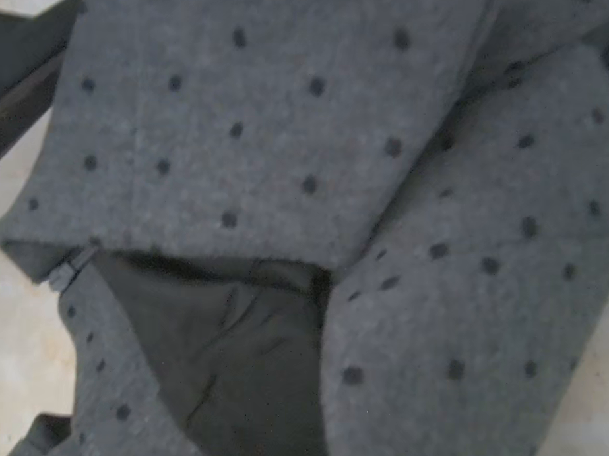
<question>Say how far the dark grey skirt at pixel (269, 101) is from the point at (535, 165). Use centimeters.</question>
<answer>around 6.5cm</answer>
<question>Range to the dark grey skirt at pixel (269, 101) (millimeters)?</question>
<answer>around 111mm</answer>
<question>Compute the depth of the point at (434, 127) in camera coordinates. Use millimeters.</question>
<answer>around 107mm</answer>
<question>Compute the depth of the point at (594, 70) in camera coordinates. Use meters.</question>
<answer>around 0.123m</answer>
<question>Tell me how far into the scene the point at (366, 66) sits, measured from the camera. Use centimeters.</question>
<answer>around 10.4cm</answer>
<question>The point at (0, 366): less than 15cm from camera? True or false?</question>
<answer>false</answer>
